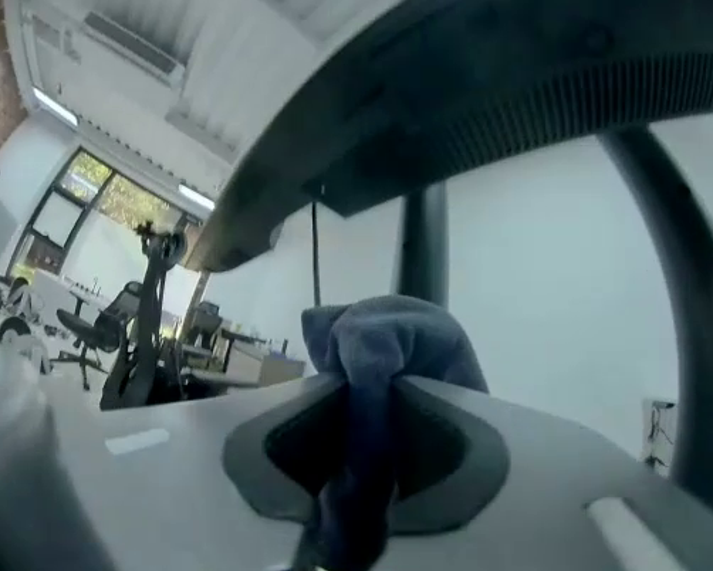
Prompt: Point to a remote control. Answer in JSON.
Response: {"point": null}

Prompt: Find the cloth and give the pixel. Answer in JSON.
Response: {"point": [396, 340]}

Prompt: Estimate the camera's range to the point at (316, 381). Answer in m. Answer in JSON.
Response: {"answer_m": 0.092}

Prompt: Give me the depth of the point at (253, 431). Answer in m. Answer in JSON.
Response: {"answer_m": 0.055}

